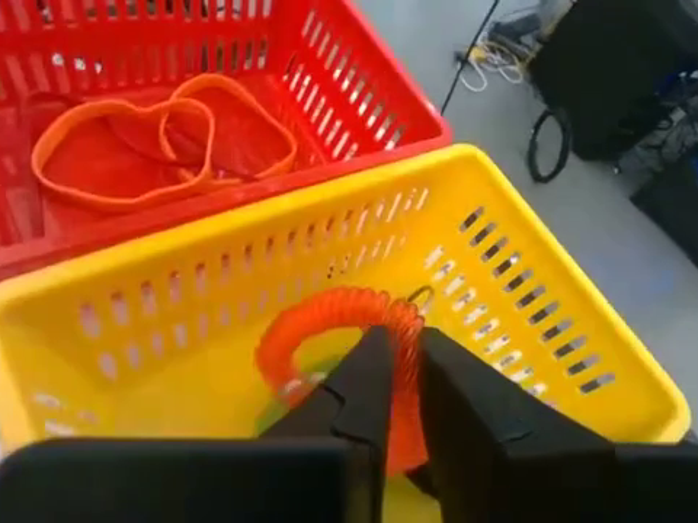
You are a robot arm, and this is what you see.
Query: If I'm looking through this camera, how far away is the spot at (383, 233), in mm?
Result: about 173 mm
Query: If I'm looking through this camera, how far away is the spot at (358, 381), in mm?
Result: about 76 mm
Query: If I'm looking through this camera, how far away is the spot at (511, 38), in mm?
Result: about 2354 mm
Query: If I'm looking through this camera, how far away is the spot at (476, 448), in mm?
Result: about 65 mm
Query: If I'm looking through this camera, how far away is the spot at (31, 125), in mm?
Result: about 185 mm
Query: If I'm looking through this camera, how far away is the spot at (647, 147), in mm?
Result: about 2119 mm
